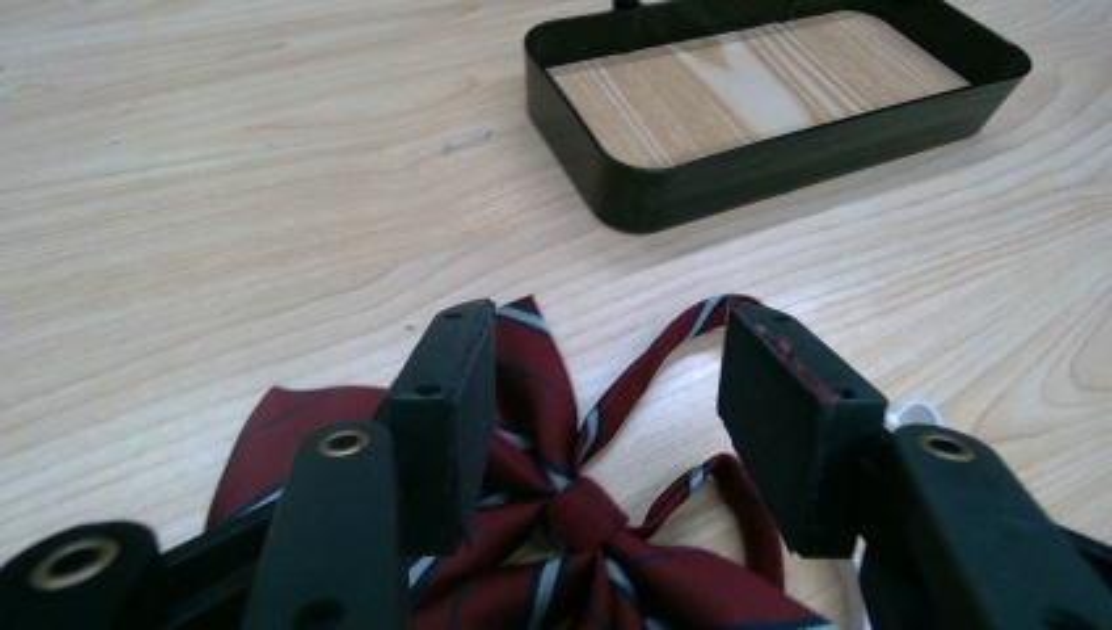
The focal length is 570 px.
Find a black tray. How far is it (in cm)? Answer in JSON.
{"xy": [643, 200], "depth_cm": 19.3}
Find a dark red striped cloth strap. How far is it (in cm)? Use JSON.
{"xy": [620, 581], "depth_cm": 12.9}
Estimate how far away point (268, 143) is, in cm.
22.6
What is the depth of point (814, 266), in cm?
20.3
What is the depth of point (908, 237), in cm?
21.4
